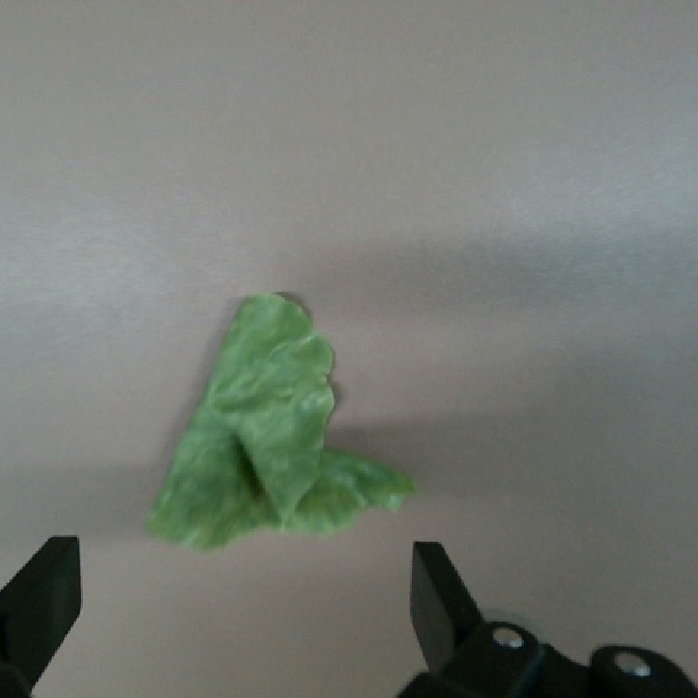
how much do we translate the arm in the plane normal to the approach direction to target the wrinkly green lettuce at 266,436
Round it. About 0 cm to the right and 2 cm up.
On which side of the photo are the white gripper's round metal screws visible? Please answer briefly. On the right; the gripper is black, however.
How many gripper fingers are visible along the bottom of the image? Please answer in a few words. Two gripper fingers.
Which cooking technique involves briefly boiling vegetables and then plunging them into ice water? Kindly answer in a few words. It is called blanching.
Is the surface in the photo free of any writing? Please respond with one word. Yes
